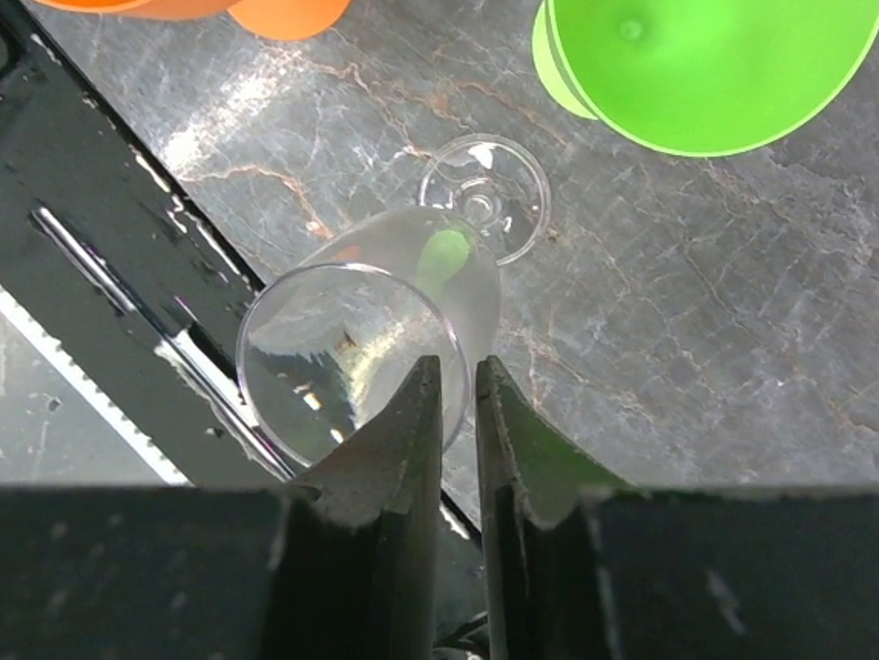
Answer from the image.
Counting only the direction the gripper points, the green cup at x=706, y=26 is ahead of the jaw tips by 14.7 cm.
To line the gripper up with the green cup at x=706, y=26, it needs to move 8.9 cm to the right.
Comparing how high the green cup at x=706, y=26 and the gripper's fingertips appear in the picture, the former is higher.
